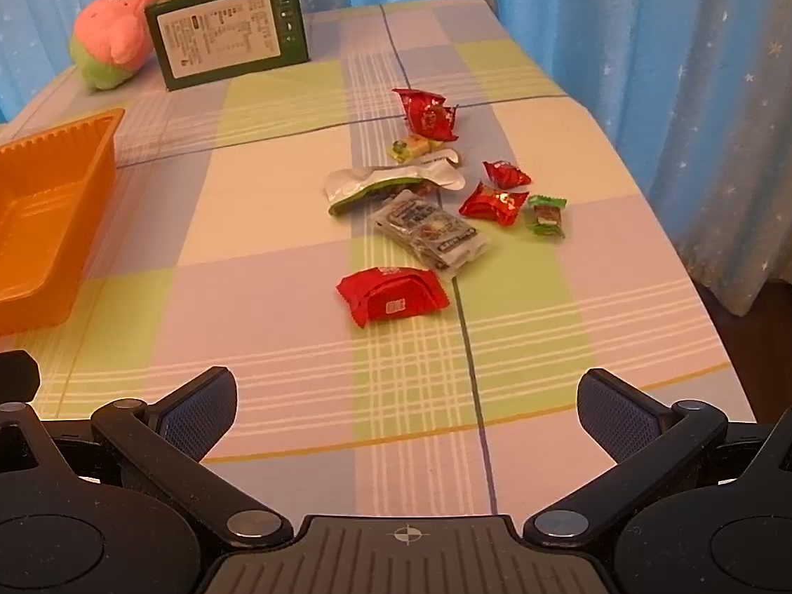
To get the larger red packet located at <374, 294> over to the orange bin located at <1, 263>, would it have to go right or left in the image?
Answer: Left.
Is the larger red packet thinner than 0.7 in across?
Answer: No.
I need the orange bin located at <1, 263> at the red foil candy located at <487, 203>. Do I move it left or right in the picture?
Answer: Right.
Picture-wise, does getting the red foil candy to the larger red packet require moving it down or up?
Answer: Down.
